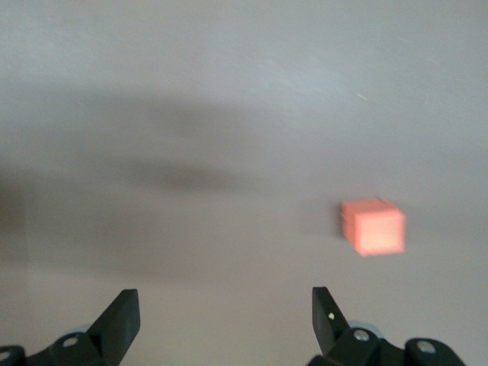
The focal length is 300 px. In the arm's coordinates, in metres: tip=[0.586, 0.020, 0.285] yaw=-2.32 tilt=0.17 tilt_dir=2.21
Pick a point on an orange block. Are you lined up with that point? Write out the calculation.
Orange block: pixel (374, 223)
Where the gripper would land: (242, 170)
Error right in the picture ≈ 0.182 m
Error up in the picture ≈ -0.063 m
Picture right, in the arm's axes = (cos(yaw), sin(yaw)) = (cos(-2.32), sin(-2.32)) = (-0.681, -0.732)
Picture up, in the arm's axes = (-sin(yaw), cos(yaw)) = (0.732, -0.681)
Move = error right × picture right + error up × picture up = 0.182 × (-0.681, -0.732) + (-0.063) × (0.732, -0.681) = (-0.170, -0.090) m
Goal = tip + move = (0.586, 0.020) + (-0.170, -0.090) = (0.416, -0.070) m
Length of the move = √((-0.170)² + (-0.090)²) = 0.192 m
Lined up (within 0.02 m)? 0.192 ≥ 0.02, so no
